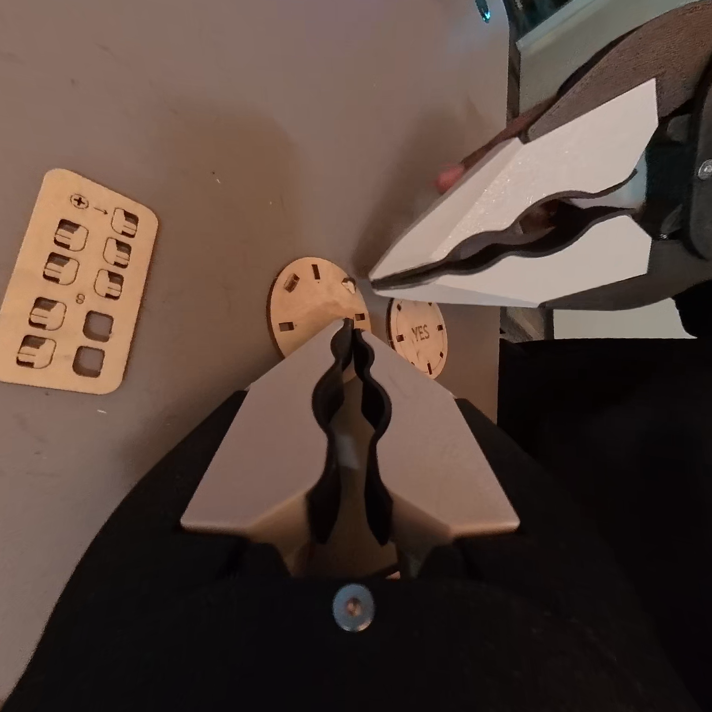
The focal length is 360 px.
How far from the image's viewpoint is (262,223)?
133 millimetres

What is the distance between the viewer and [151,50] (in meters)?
0.113

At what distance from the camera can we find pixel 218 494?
0.228 ft

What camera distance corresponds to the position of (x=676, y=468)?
0.184m

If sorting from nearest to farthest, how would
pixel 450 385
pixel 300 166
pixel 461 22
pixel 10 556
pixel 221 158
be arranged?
pixel 10 556 < pixel 221 158 < pixel 300 166 < pixel 450 385 < pixel 461 22

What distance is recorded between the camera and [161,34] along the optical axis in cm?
11.6

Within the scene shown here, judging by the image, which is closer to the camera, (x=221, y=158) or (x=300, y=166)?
(x=221, y=158)

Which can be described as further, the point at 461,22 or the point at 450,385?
the point at 461,22

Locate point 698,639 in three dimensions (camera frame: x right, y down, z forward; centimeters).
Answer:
(15.5, 12.9, 15.6)

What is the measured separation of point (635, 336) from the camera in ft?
6.492

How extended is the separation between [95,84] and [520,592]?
0.155 metres

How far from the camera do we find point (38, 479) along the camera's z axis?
0.080 metres

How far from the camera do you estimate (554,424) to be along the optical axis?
0.228 metres

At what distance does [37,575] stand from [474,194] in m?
0.155

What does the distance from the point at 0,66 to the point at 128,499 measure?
0.106 m

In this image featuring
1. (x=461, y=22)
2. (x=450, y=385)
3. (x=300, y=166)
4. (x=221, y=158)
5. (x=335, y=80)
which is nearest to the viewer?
(x=221, y=158)

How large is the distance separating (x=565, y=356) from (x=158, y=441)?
27.1cm

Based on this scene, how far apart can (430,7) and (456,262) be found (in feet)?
0.826

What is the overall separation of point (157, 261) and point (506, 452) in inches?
4.23

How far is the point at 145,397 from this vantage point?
0.098 m

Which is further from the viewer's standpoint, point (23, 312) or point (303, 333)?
point (303, 333)

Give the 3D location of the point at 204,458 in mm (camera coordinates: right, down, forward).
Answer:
(-33, 23, 77)

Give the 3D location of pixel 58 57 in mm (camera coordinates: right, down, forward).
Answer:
(-77, -77, 95)
